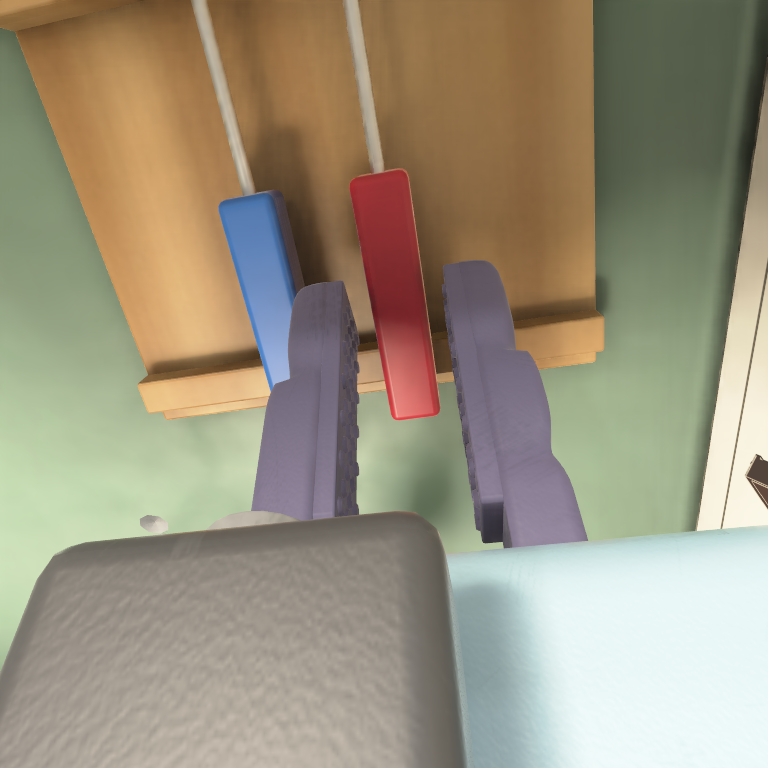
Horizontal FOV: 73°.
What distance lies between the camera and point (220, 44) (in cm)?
11.9

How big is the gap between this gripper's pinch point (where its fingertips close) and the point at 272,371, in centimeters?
2.9

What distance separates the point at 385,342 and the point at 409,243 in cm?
2.4

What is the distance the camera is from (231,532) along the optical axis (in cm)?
3.9

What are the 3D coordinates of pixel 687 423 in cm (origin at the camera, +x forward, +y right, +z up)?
(15.8, 9.2, -1.2)

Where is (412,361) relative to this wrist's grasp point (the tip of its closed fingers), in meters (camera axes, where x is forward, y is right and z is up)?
(0.010, 0.014, -0.012)

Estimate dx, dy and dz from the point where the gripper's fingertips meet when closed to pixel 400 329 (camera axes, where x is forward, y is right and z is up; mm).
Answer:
(7, 11, -5)

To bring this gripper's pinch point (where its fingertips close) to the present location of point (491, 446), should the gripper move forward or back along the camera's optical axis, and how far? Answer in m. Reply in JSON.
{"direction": "back", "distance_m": 0.038}

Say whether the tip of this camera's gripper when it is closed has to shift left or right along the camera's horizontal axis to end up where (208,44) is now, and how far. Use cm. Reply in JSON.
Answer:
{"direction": "left", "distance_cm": 2.9}

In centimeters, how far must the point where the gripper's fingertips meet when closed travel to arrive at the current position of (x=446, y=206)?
3.8

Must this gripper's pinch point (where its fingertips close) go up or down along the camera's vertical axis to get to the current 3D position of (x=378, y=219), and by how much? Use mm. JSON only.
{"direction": "up", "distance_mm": 18}

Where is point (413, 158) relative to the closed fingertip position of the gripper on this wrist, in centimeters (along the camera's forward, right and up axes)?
(1.0, 1.4, 3.7)

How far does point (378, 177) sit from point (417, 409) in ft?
0.183

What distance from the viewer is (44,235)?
0.145 meters

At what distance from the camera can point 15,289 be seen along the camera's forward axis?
15.2cm

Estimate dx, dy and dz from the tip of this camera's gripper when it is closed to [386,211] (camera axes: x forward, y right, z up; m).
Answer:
(-0.004, 0.007, 0.020)

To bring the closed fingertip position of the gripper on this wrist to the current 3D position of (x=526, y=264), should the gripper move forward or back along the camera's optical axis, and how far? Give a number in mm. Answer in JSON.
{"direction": "forward", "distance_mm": 19}

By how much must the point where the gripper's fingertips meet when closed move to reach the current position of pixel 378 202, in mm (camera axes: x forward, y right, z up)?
(-5, 6, 22)

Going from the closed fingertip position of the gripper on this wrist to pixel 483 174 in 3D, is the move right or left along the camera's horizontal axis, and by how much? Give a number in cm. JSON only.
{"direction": "right", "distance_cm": 3.1}
